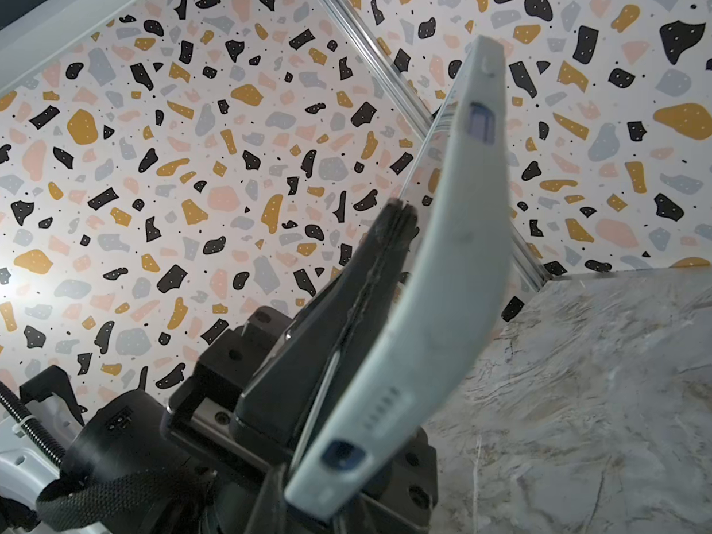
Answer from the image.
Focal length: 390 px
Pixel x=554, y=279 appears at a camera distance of 0.838 m.
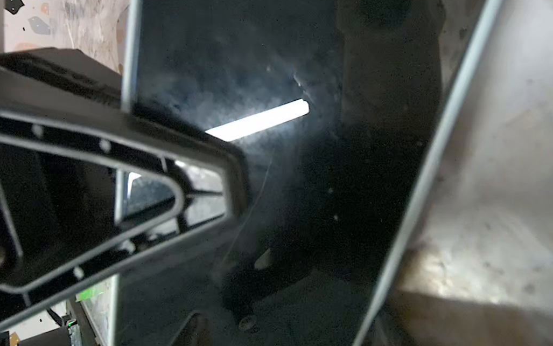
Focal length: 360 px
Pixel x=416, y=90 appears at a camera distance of 0.070 m.
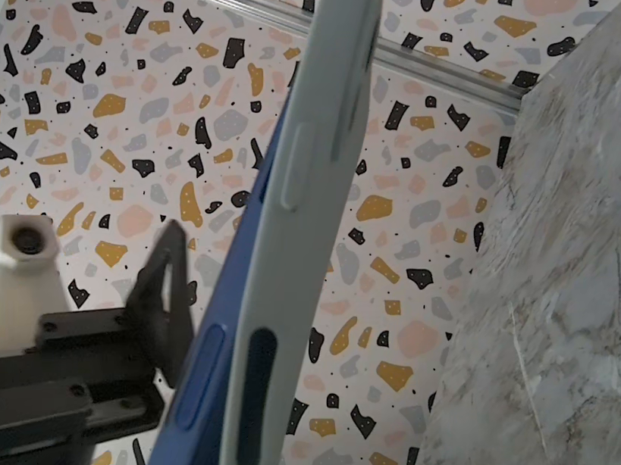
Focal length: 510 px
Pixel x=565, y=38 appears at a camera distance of 0.764 m.
